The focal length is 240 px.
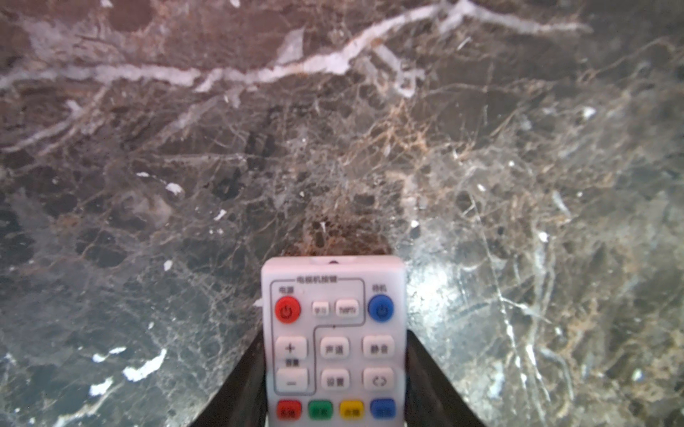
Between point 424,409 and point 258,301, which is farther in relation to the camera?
point 258,301

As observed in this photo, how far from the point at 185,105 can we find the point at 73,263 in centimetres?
7.5

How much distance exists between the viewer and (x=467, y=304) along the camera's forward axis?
96mm

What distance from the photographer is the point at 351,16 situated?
0.279ft

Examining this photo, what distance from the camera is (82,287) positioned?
0.097 meters

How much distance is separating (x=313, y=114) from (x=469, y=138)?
0.059 m

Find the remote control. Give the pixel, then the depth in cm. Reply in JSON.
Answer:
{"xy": [333, 347], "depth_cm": 7.8}

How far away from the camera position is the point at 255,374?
0.256 feet

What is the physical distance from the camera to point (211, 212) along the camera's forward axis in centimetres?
9.3

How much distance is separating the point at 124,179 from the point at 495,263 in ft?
0.483

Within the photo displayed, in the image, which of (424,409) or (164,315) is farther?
(164,315)

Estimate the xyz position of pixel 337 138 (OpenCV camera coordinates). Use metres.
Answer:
(0.001, -0.024, 0.089)

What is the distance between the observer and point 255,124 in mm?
89

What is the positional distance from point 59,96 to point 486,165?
16.2 centimetres

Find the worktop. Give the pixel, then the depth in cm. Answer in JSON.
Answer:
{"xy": [518, 185], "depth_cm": 9.0}

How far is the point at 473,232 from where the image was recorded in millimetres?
93

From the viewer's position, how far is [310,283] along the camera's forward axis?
77 millimetres

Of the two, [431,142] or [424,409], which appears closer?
[424,409]

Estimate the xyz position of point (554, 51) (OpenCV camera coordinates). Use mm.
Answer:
(78, -51, 85)
